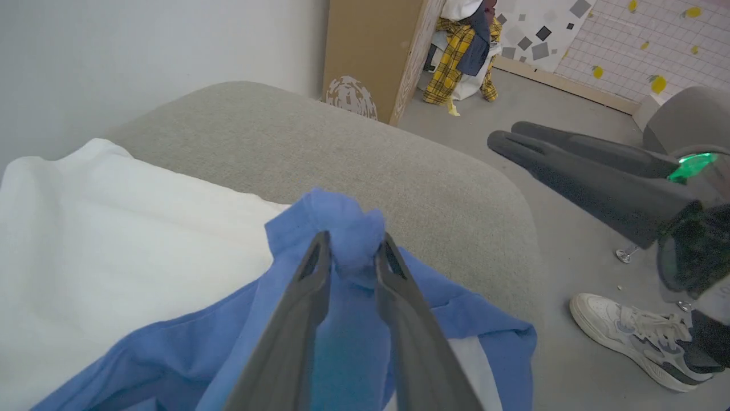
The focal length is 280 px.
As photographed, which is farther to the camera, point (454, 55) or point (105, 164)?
point (454, 55)

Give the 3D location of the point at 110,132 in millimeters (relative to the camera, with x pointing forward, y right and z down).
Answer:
(304, -284, -74)

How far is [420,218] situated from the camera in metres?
0.265

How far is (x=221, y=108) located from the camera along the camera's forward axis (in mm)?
363

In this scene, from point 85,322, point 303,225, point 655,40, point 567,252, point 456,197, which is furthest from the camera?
point 655,40

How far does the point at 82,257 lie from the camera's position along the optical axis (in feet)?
0.588

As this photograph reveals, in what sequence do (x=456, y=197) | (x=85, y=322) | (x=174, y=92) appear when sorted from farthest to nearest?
1. (x=174, y=92)
2. (x=456, y=197)
3. (x=85, y=322)

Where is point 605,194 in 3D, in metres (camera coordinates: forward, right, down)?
(0.104, 0.092, -0.001)

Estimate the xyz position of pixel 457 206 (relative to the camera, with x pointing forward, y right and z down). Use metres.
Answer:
(0.293, 0.098, 0.009)

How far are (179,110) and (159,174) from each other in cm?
15.2

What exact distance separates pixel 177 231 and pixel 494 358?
22.6 centimetres

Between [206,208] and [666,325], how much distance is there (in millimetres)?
851

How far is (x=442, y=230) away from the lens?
0.262 m

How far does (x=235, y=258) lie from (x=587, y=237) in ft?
3.276

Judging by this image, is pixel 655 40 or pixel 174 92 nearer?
pixel 174 92

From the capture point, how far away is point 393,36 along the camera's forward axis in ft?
2.617

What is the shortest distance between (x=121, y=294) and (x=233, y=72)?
0.561 meters

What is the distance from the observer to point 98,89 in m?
0.380

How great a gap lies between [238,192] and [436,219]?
18.4cm

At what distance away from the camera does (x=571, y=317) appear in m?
0.623

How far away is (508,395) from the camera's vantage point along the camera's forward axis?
145 millimetres

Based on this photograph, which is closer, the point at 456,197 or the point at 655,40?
the point at 456,197

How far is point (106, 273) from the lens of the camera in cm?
17.4
